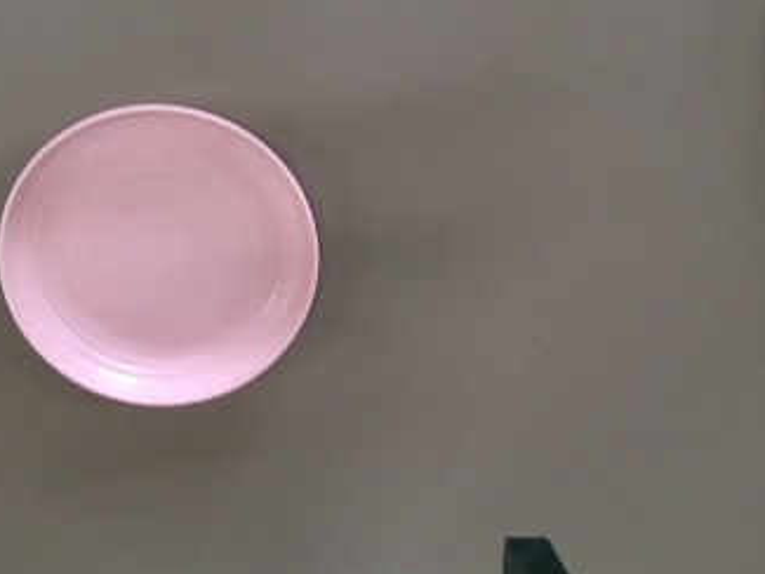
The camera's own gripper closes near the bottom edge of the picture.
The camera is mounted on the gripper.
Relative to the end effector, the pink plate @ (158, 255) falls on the left.
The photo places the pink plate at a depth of fifty-nine centimetres.
